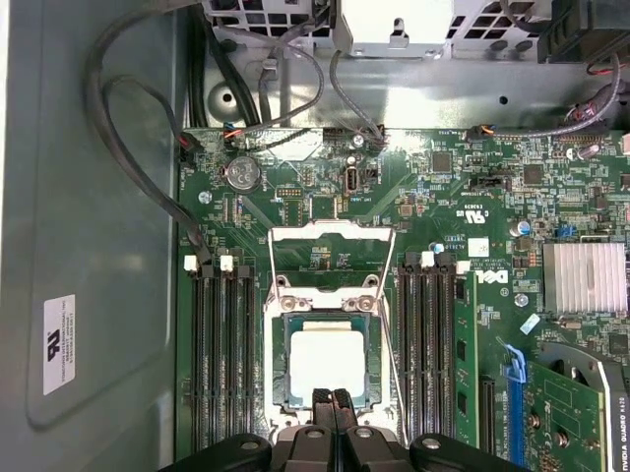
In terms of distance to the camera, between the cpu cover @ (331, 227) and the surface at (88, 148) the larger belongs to the cpu cover @ (331, 227).
